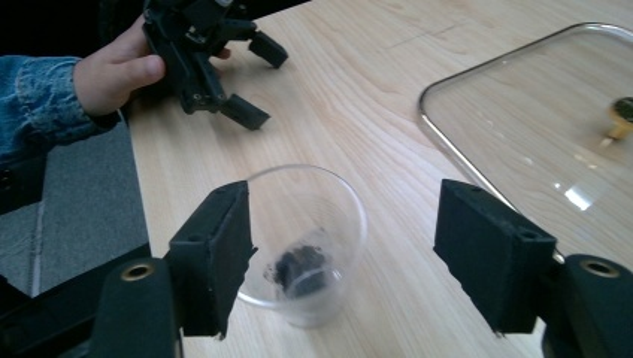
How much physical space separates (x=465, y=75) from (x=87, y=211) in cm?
129.0

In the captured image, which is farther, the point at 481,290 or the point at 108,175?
the point at 108,175

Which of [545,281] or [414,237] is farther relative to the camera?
[414,237]

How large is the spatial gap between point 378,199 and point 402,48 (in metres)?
0.202

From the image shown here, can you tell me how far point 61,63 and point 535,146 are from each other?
0.419m

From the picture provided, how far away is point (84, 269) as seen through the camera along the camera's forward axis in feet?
3.348

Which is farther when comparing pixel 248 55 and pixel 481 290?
pixel 248 55

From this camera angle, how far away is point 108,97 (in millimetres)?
289

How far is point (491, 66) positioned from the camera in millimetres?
331

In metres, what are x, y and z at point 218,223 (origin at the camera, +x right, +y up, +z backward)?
(-0.023, -0.010, -0.078)

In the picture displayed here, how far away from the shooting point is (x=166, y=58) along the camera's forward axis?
267 millimetres

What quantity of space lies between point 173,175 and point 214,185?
1.69 inches

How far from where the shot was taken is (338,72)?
0.349 m

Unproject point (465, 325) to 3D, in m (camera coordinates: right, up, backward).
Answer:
(0.092, -0.089, -0.197)

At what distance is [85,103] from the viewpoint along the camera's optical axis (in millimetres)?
291

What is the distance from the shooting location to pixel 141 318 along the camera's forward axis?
0.055 m

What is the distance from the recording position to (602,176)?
246 millimetres
